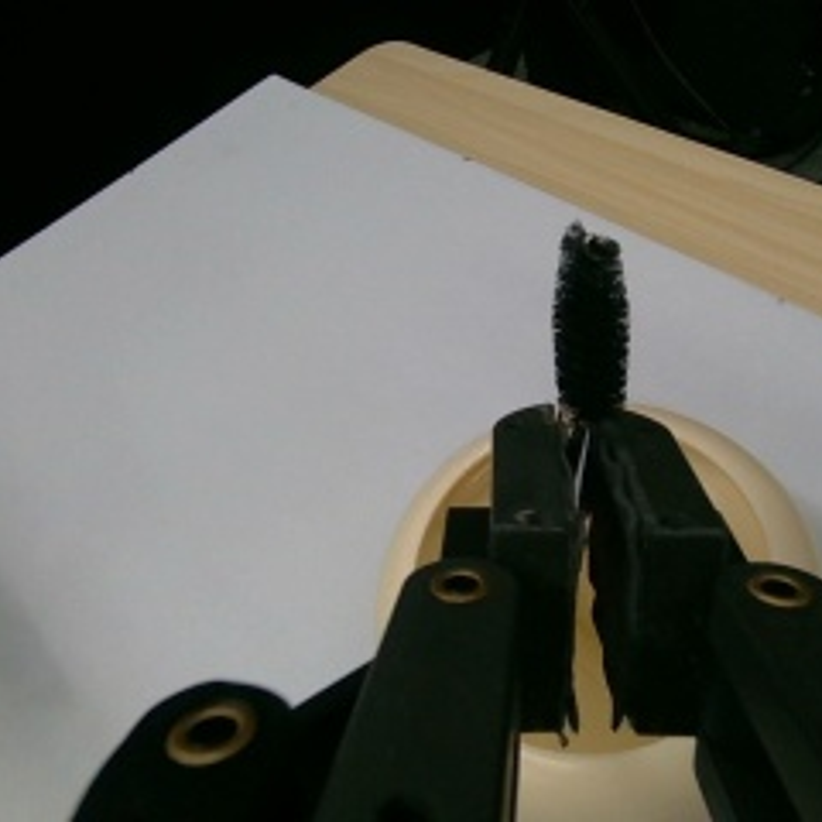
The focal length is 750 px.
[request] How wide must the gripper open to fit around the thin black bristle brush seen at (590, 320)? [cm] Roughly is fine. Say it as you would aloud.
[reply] one centimetre
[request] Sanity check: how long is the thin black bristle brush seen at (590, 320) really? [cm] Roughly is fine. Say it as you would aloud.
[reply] three centimetres
